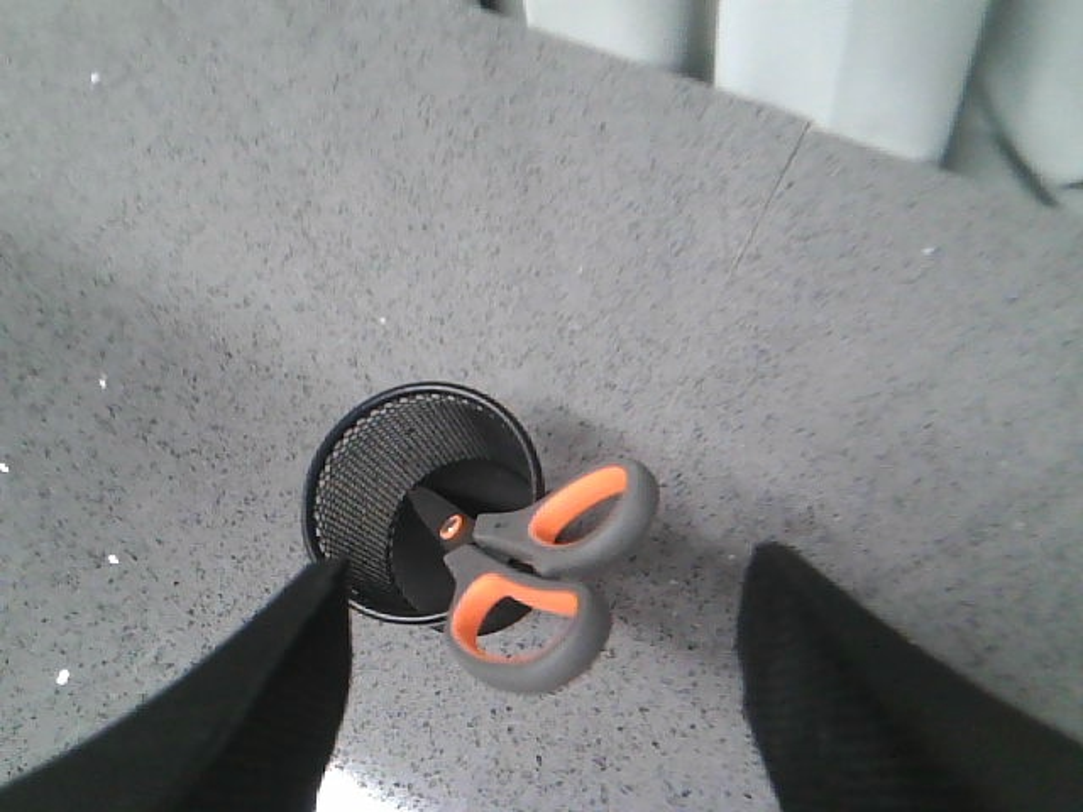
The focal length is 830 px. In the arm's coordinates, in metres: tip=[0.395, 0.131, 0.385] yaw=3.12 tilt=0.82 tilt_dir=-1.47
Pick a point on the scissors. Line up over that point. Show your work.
Scissors: pixel (533, 576)
Spot straight below the gripper: (631, 729)
Gap right in the picture: about -0.021 m
Gap up in the picture: about 0.036 m
Picture right, in the arm's axes = (cos(yaw), sin(yaw)) = (cos(3.12), sin(3.12)) = (-1.000, 0.022)
Picture up, in the arm's axes = (-sin(yaw), cos(yaw)) = (-0.022, -1.000)
Move = gap right * picture right + gap up * picture up = -0.021 * (-1.000, 0.022) + 0.036 * (-0.022, -1.000) = (0.020, -0.036) m
Target = tip + move = (0.395, 0.131) + (0.020, -0.036) = (0.415, 0.095) m
Length of the move = sqrt(0.020^2 + (-0.036)^2) = 0.041 m
Lined up before the move (within 0.02 m)? 0.041 >= 0.02, so no
